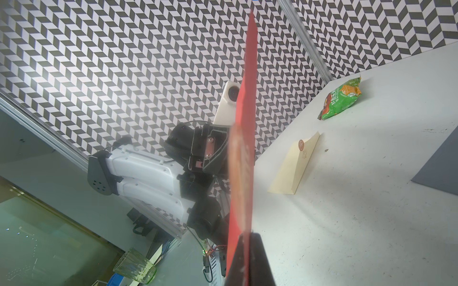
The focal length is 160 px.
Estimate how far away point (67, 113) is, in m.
0.541
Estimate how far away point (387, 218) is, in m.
0.235
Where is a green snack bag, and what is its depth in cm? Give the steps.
Pixel: (344, 95)
Edges: (334, 90), (346, 108)
Span in pixels = √((346 - 334)² + (108 - 90)²) = 22 px
True span ≈ 6.9 cm
Distance from the camera = focal length × true span / span in pixels = 160 × 6.9 / 22 = 50.2 cm
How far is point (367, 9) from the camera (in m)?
0.484
